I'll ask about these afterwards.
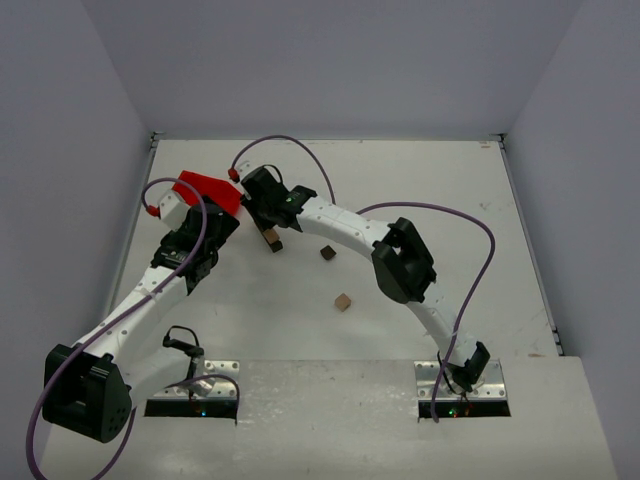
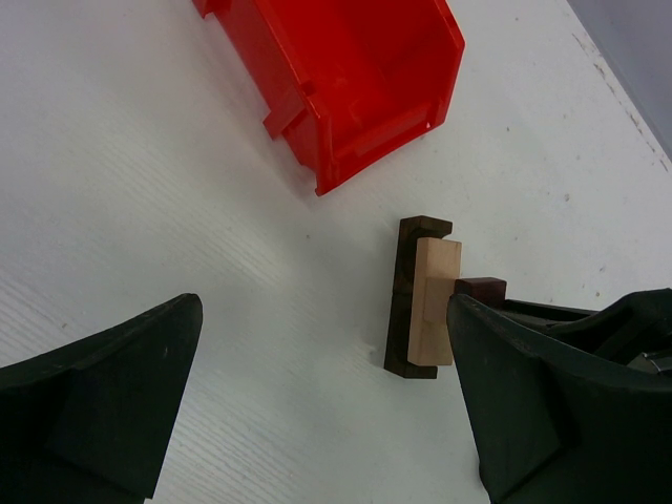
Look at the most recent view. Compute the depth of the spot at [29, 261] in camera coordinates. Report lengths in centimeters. 22.8
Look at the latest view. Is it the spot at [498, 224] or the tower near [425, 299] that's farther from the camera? spot at [498, 224]
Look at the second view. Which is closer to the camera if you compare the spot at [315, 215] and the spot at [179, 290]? spot at [179, 290]
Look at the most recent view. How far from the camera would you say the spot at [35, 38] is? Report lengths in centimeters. 23.3
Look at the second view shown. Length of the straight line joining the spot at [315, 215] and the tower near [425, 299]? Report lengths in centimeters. 10.0
